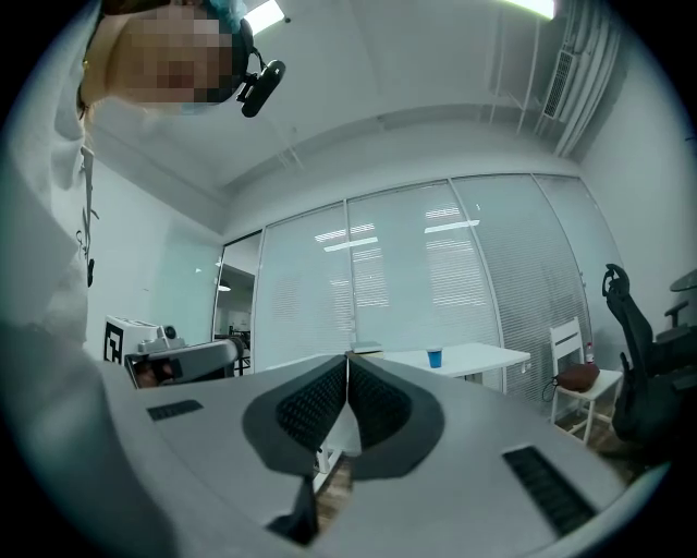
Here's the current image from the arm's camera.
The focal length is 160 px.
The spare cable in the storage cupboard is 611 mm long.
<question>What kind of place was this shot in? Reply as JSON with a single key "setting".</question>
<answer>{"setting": "office room"}</answer>
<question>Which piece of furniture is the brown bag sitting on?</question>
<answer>the white chair</answer>
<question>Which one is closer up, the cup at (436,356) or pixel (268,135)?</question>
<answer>cup at (436,356)</answer>
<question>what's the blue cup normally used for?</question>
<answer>holding drinks</answer>
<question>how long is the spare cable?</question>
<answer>611 mm</answer>
